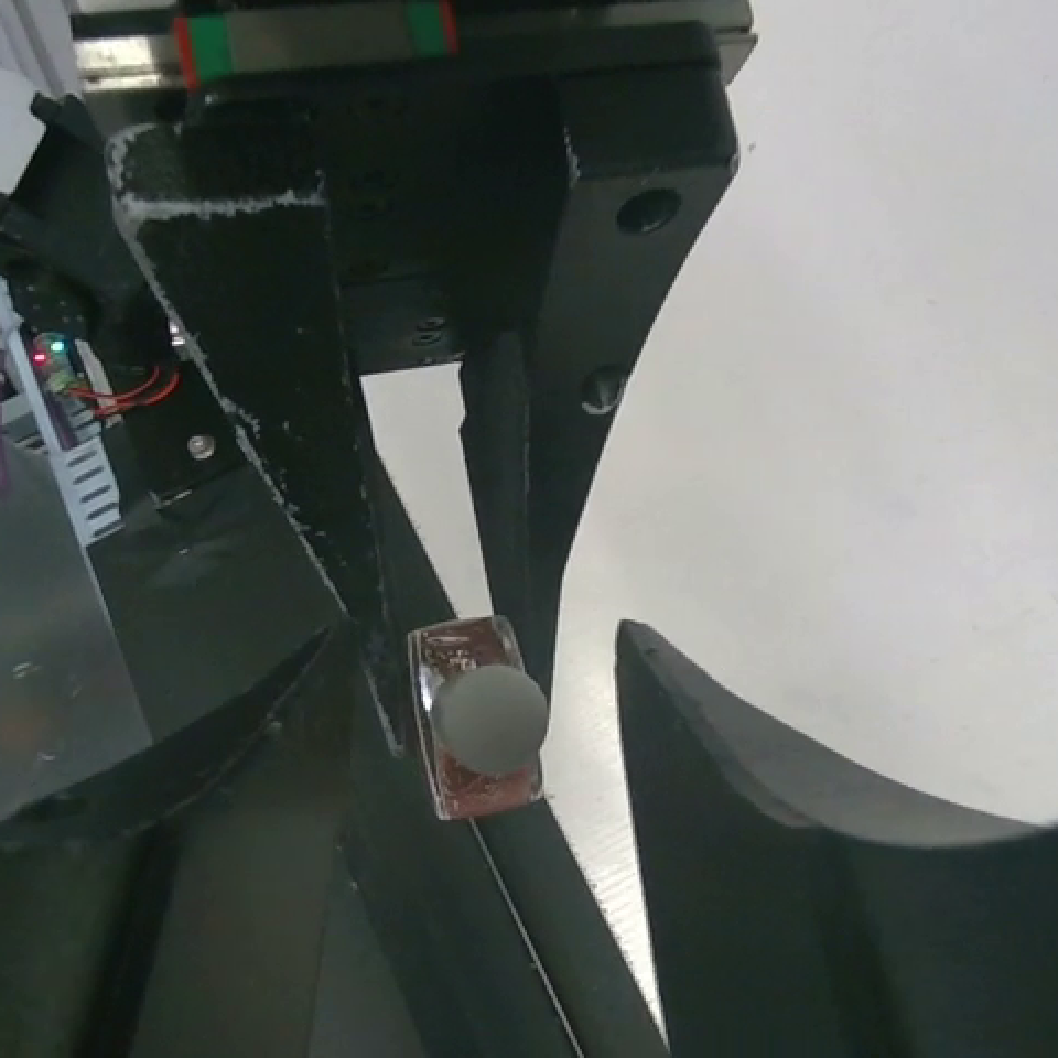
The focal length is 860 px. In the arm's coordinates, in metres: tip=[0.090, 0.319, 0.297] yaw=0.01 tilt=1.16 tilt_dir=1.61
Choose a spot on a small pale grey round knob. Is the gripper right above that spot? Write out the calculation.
Small pale grey round knob: at (488, 710)
Going straight down, the gripper lands at: (487, 645)
Offset right in the picture ≈ 0.002 m
Offset up in the picture ≈ -0.014 m
Picture right, in the arm's axes = (cos(yaw), sin(yaw)) = (cos(0.01), sin(0.01)) = (1.000, 0.010)
Picture up, in the arm's axes = (-sin(yaw), cos(yaw)) = (-0.010, 1.000)
Move = offset right × picture right + offset up × picture up = 0.002 × (1.000, 0.010) + (-0.014) × (-0.010, 1.000) = (0.002, -0.014) m
Goal = tip + move = (0.090, 0.319) + (0.002, -0.014) = (0.092, 0.305) m
Distance to move = √(0.002² + (-0.014)²) = 0.014 m
Lined up (within 0.02 m)? 0.014 < 0.02, so yes
